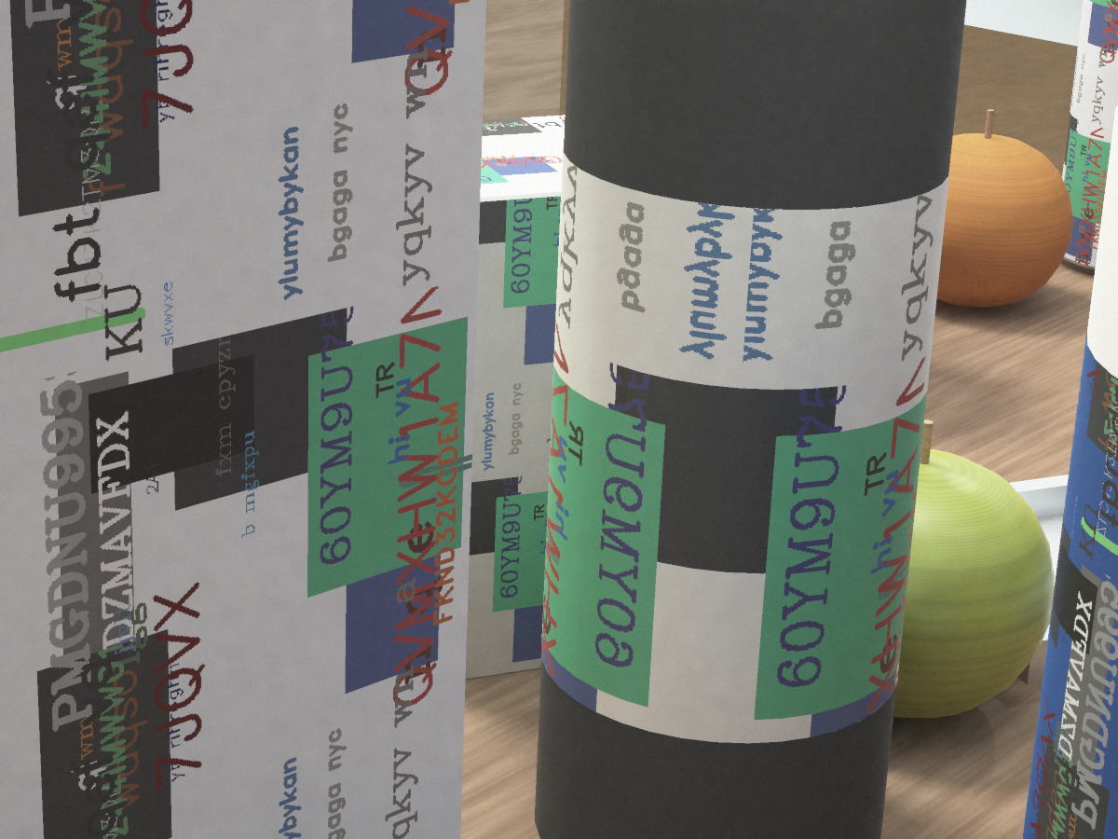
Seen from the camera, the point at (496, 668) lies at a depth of 588 mm.
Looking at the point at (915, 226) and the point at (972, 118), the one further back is the point at (972, 118).
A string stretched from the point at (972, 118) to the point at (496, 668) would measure 4454 mm.
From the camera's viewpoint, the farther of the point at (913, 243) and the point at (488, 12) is the point at (488, 12).
